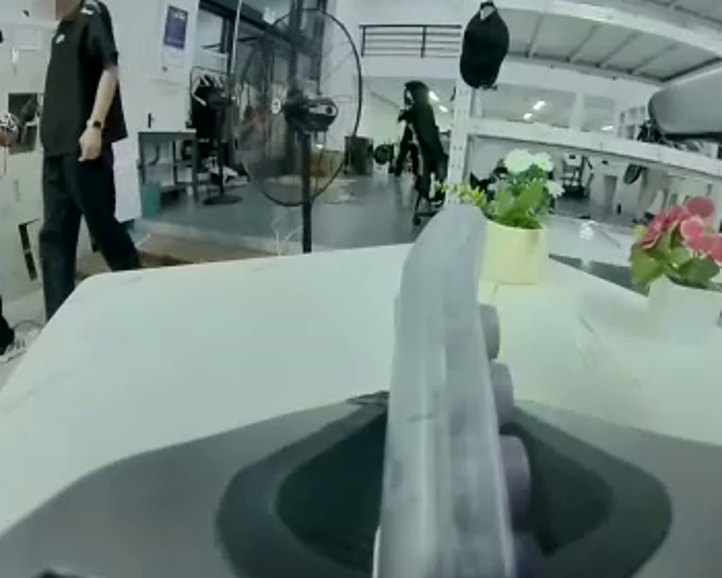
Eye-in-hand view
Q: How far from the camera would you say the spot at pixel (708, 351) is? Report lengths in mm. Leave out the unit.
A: 210
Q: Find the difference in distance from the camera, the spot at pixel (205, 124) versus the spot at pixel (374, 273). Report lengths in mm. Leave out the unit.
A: 2809
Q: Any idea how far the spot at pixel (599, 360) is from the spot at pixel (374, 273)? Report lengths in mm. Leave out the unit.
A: 307
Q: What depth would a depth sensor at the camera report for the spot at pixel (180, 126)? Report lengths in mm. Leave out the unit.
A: 3155
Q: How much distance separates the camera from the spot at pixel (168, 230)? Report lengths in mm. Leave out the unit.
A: 2501
